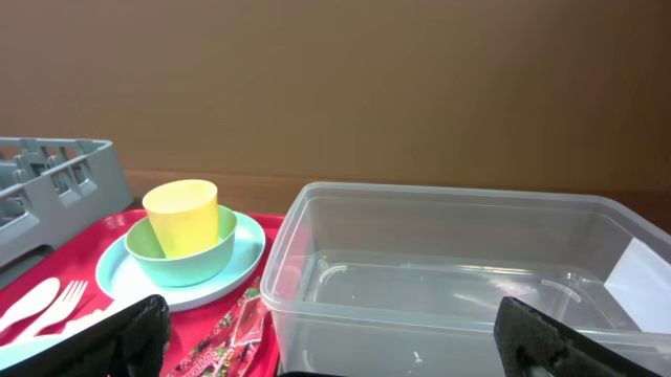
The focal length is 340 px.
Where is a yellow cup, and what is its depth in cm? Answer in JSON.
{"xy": [190, 199], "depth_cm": 37.0}
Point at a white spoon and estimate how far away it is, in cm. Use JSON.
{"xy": [36, 300], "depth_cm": 33.6}
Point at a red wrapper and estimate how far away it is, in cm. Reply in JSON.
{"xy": [220, 357], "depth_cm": 27.6}
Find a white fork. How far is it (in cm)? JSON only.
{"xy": [64, 305], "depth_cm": 33.2}
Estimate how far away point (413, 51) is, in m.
0.52
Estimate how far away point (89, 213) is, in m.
0.44
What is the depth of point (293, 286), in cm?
29.7
